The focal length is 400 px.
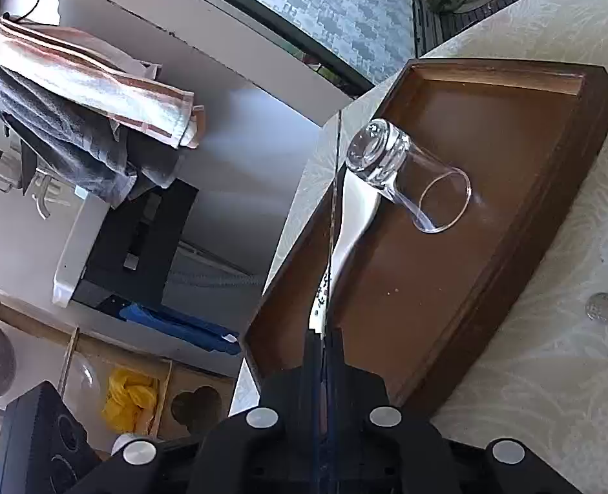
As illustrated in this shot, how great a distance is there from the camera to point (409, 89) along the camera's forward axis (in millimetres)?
293

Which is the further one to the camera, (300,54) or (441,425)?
(300,54)

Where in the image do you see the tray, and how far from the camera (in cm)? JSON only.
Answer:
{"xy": [530, 162], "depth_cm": 18.5}

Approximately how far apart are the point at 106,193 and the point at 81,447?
0.71 m

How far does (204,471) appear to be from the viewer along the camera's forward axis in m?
0.07

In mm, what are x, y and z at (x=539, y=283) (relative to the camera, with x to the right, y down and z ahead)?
(114, 19, 167)

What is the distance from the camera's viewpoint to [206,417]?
1163mm

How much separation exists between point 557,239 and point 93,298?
1.06 metres

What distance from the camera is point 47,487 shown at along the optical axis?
10.0 centimetres

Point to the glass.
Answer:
[408, 175]

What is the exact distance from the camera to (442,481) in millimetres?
61

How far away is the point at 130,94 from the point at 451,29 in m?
1.30

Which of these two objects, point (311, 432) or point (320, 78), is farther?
point (320, 78)

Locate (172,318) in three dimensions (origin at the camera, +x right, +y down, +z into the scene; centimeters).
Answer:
(-33.6, 18.2, 96.2)

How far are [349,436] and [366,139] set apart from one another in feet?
0.52

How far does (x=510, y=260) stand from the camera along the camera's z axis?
0.16 meters

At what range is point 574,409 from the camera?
128 millimetres

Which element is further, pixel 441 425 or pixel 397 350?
pixel 397 350

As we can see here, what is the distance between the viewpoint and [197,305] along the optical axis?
1.16 metres
